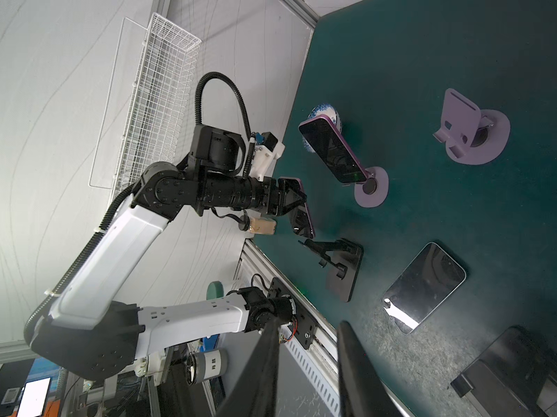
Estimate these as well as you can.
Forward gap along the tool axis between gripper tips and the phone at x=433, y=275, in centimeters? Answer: 23.5 centimeters or so.
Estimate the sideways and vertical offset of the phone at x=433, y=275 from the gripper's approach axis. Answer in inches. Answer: In the gripper's frame, pointing the fingers straight at the phone at x=433, y=275 calls for a shift of 8.3 inches to the right and 7.3 inches down.
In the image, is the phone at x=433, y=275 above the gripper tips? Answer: Yes.
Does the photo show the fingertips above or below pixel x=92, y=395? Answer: In the photo, the fingertips are above pixel x=92, y=395.
